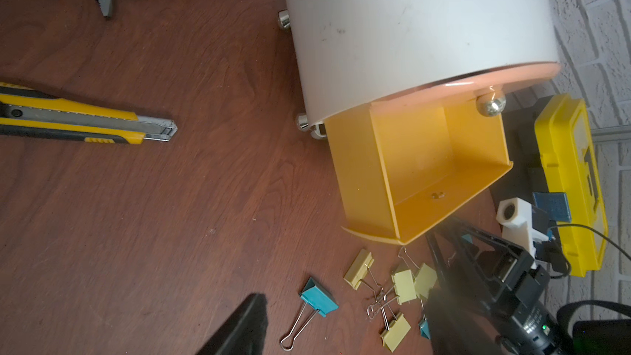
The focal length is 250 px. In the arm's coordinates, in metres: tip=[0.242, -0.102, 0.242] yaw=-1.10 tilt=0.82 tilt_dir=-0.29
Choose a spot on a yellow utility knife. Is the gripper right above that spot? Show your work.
Yellow utility knife: pixel (77, 122)
Going straight down, the gripper lands at: (226, 220)
Gap right in the image ≈ -0.120 m
Gap up in the image ≈ 0.088 m
Image right, in the arm's axes = (cos(yaw), sin(yaw)) = (cos(-1.10), sin(-1.10)) = (0.454, -0.891)
Image up, in the arm's axes = (-sin(yaw), cos(yaw)) = (0.891, 0.454)
Move = gap right × image right + gap up × image up = -0.120 × (0.454, -0.891) + 0.088 × (0.891, 0.454) = (0.024, 0.147) m
Goal = tip + move = (0.242, -0.102) + (0.024, 0.147) = (0.266, 0.045) m
Distance to move = √(0.024² + 0.147²) = 0.149 m
Lined up (within 0.02 m)? 0.149 ≥ 0.02, so no
